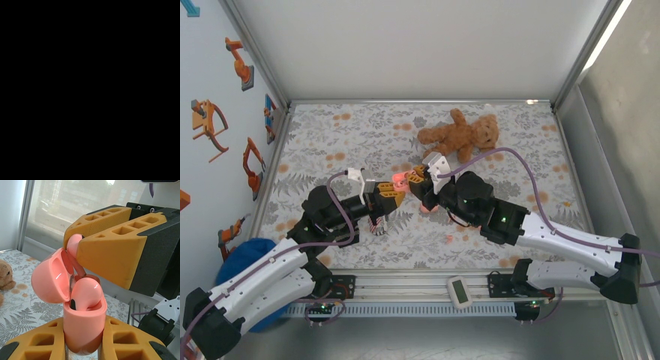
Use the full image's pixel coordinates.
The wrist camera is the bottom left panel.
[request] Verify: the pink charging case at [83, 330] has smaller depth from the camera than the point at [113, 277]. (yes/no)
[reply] Yes
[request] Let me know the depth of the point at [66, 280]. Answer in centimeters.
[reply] About 7.9 cm
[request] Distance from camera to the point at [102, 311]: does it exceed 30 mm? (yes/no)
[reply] Yes
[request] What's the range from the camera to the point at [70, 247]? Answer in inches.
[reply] About 3.8 in
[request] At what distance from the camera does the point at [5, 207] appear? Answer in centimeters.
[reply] About 72.6 cm
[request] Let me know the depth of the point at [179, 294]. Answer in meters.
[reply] About 0.132 m
